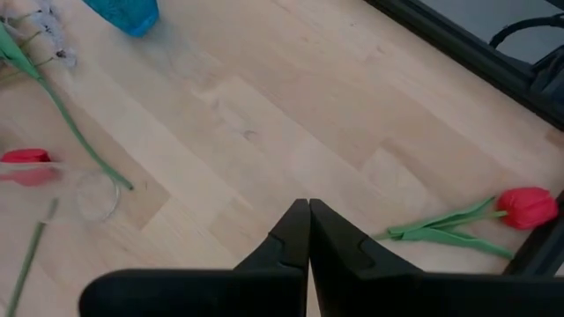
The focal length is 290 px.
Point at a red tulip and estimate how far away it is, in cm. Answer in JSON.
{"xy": [530, 205], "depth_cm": 25.2}
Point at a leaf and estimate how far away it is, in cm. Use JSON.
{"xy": [451, 238], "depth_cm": 26.6}
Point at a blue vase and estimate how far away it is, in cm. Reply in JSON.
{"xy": [132, 14], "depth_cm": 29.4}
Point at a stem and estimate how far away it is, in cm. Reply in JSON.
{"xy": [104, 165], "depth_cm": 30.2}
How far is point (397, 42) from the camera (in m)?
0.31
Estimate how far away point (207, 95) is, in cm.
31.2
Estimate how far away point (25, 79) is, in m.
0.33
